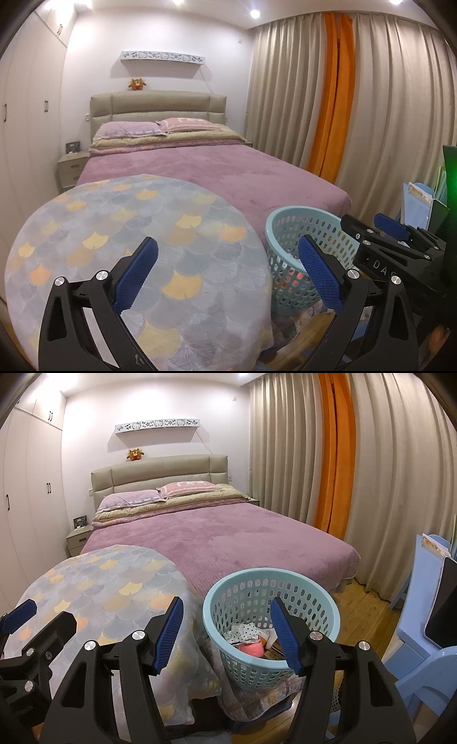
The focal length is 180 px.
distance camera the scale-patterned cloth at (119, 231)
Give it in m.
0.28 meters
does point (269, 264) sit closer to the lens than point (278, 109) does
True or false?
True
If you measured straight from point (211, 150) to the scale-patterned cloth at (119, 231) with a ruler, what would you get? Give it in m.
1.41 meters
